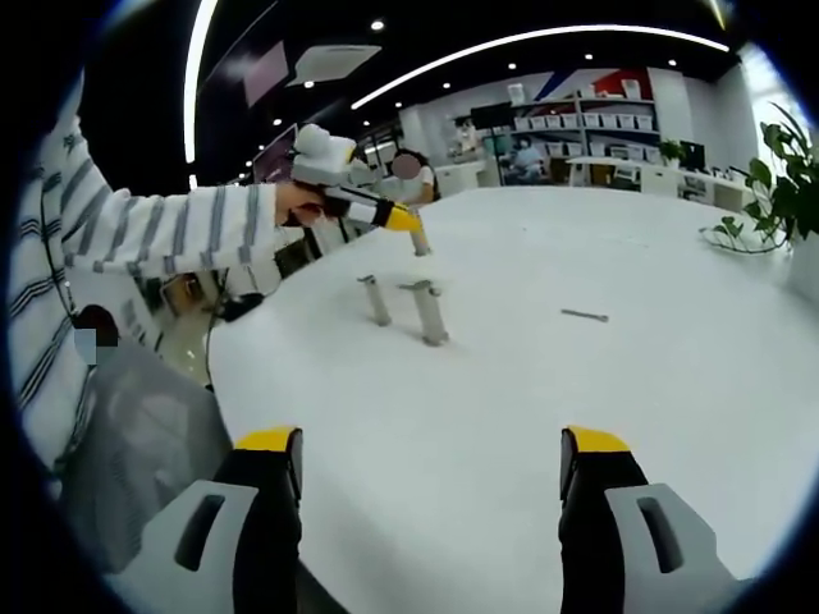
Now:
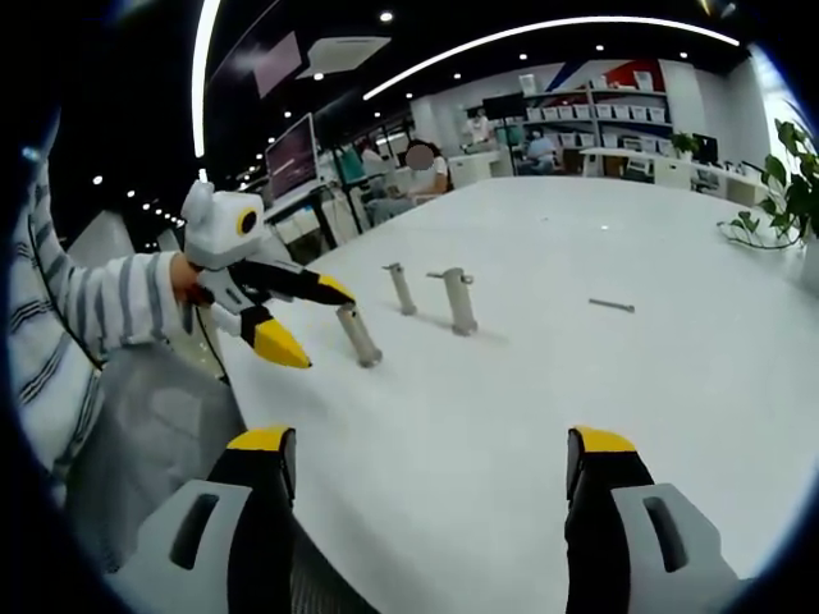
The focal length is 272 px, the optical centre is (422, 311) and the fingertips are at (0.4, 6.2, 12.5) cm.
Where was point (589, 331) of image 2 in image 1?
[561, 341]
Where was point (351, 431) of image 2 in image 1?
[325, 438]
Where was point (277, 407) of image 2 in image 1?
[258, 414]
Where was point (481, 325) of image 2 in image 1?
[453, 336]
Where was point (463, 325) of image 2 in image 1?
[434, 336]
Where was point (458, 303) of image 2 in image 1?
[428, 315]
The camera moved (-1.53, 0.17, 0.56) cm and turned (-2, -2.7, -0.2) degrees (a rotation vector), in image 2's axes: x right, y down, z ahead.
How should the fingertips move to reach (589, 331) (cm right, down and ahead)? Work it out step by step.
In image 1: (561, 341)
Lens distortion: too large to triangulate
Depth ≈ 21.8 cm
Right of the camera ≈ 15.5 cm
Down from the camera ≈ 1.8 cm
Offset = (right, down, depth) − fingertips = (15.5, 1.8, 21.8) − (0.4, 6.2, 12.5) = (15.1, -4.4, 9.3) cm
Between the fingers? no
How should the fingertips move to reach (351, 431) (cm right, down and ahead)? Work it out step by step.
In image 1: (325, 438)
Lens distortion: too large to triangulate
Depth ≈ 19.9 cm
Right of the camera ≈ -5.8 cm
Down from the camera ≈ 9.7 cm
Offset = (right, down, depth) − fingertips = (-5.8, 9.7, 19.9) − (0.4, 6.2, 12.5) = (-6.2, 3.5, 7.4) cm
Between the fingers? no
